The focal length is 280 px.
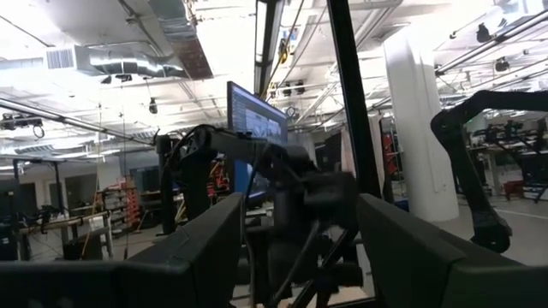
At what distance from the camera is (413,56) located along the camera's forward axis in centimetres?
356.8

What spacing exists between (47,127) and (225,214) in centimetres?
589.2

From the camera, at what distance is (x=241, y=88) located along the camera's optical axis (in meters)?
1.01

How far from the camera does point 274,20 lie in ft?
7.24

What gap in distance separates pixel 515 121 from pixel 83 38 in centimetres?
603.6

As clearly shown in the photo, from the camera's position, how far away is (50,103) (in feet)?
13.87

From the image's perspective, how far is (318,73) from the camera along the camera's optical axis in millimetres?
4783

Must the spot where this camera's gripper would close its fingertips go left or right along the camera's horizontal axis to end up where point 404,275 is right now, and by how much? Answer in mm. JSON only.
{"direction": "right", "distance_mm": 24}

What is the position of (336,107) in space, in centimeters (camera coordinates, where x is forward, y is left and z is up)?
(523.1, -112.3, 92.7)

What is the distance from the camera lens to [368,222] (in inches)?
3.73

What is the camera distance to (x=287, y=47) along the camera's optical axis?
392.4 centimetres

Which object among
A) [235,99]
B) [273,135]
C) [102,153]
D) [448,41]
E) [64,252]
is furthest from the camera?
[102,153]

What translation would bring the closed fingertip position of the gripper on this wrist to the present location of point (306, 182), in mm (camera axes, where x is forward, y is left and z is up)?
(289, -32, -18)

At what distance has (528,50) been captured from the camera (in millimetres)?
4523

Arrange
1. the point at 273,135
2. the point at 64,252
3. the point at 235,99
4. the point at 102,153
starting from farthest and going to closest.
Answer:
the point at 102,153
the point at 64,252
the point at 273,135
the point at 235,99

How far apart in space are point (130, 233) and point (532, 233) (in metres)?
5.45

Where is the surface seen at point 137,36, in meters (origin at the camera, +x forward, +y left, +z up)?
(3.384, 1.713, 1.480)

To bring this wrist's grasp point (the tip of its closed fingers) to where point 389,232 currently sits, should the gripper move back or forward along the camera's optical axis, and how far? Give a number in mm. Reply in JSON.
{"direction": "back", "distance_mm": 28}

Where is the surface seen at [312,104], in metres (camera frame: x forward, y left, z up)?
(5.186, -0.664, 0.966)

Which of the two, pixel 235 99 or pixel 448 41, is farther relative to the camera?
pixel 448 41

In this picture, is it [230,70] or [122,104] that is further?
[122,104]

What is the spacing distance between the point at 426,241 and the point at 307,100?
17.216ft

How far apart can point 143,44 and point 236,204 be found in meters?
4.11

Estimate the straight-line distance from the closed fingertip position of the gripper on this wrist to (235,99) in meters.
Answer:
0.88

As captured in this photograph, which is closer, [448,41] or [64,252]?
[64,252]

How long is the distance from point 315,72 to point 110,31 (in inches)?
119.97

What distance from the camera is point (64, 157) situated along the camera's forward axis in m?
4.52
